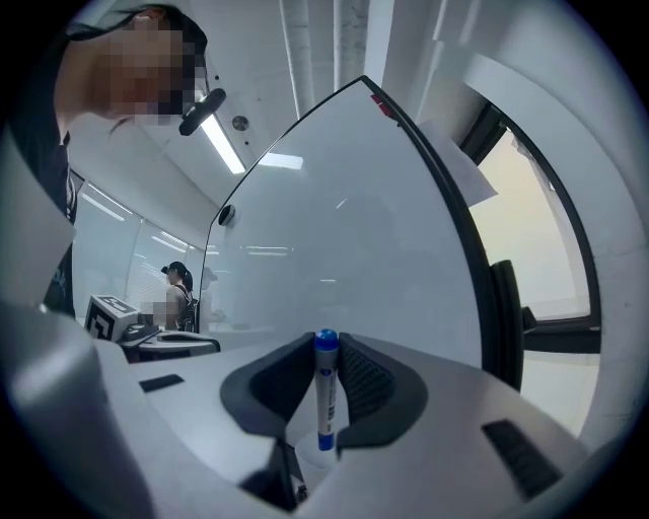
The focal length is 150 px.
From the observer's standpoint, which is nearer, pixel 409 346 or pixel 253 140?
pixel 409 346

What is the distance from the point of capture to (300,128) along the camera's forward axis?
1.324 ft

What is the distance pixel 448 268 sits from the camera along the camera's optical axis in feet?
0.425

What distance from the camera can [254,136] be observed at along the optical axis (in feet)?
5.905

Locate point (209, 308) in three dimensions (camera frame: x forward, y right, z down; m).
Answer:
(0.610, -0.560, 0.241)

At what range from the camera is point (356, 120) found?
0.254 metres

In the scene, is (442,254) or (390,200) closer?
(442,254)

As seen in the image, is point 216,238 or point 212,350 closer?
point 212,350

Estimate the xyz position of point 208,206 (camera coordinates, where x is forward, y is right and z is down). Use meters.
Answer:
(3.100, -2.889, -1.286)

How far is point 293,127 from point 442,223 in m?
0.578

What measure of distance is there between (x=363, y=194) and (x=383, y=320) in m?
0.173

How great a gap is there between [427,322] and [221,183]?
150.76 inches

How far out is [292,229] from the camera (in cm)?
29.7

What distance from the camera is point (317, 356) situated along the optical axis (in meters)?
0.097

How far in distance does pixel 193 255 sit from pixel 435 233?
4.257 metres

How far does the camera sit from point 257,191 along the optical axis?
479 millimetres

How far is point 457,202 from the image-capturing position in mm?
130
